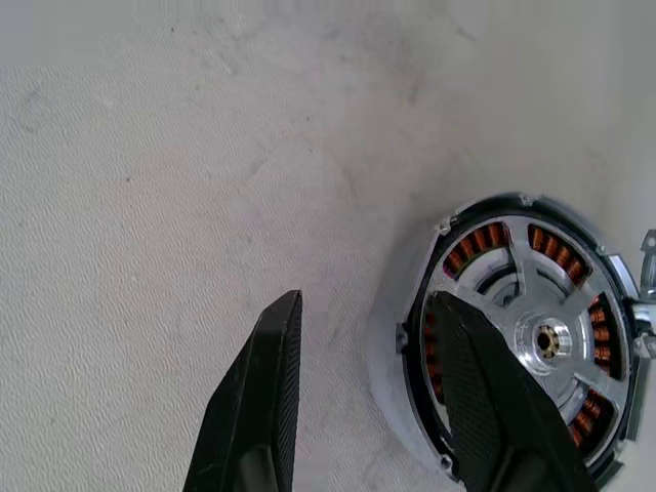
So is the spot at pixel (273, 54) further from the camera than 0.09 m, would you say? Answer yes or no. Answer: Yes
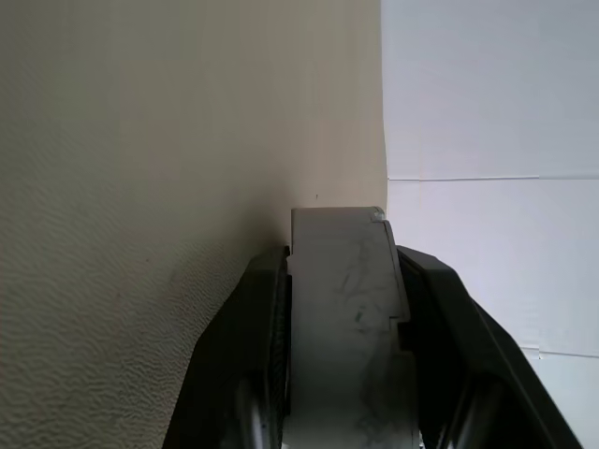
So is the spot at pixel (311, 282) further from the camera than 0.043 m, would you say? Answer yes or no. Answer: Yes
